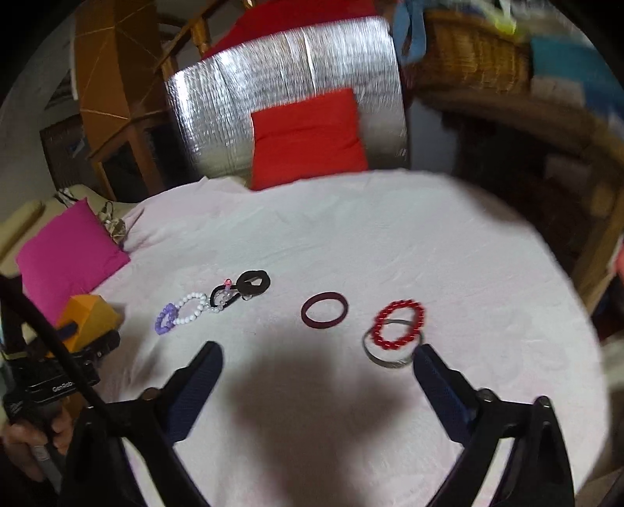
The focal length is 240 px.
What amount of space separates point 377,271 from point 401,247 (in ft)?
0.203

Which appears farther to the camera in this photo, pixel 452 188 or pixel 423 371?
pixel 452 188

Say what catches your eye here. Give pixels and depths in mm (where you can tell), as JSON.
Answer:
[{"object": "thin silver metal bangle", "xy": [386, 357]}, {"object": "dark maroon plain bangle", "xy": [324, 311]}, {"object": "red beaded bracelet", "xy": [398, 325]}, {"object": "pale pink bedspread", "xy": [351, 242], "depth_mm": 357}]

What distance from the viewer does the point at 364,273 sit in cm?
30.3

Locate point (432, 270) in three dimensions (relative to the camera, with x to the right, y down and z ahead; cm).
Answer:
(15.0, -0.6, 28.3)

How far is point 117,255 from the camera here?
533 millimetres

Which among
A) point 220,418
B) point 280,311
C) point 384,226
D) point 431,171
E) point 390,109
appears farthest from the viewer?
point 431,171

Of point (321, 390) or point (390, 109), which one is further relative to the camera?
point (390, 109)

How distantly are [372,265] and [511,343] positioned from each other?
0.203 meters

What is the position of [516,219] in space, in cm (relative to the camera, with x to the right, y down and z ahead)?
(38.9, -10.7, 33.3)

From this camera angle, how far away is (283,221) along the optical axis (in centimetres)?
45.6

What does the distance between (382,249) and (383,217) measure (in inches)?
3.68

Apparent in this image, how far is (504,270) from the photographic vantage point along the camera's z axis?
0.834 ft

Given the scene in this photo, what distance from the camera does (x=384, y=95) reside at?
68.7 centimetres

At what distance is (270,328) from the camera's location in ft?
0.860

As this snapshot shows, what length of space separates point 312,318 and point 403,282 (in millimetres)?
119

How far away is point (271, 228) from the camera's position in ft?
1.453

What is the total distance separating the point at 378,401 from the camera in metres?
0.180
